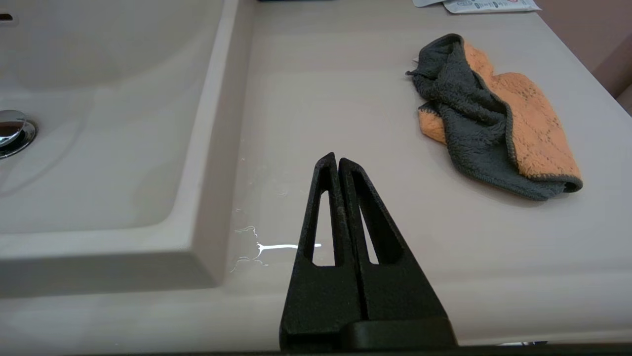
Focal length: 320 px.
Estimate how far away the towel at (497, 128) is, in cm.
28.1
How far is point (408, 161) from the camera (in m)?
0.276
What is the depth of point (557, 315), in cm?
21.5
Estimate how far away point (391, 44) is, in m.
0.359
